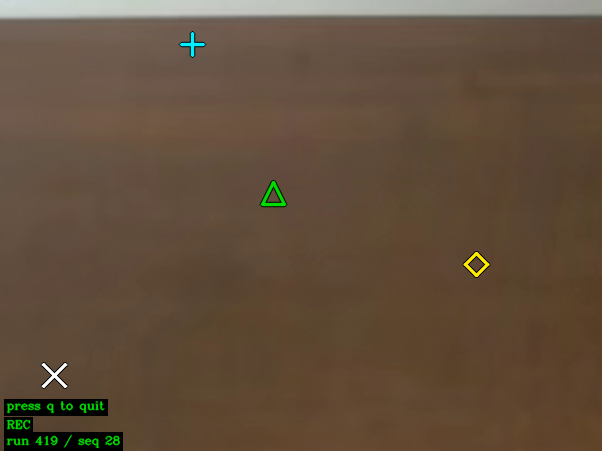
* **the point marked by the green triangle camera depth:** 45.9 centimetres
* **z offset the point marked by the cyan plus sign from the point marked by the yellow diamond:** 17.4 centimetres
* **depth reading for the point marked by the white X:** 36.1 centimetres
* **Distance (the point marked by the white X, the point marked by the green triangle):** 14.0 centimetres
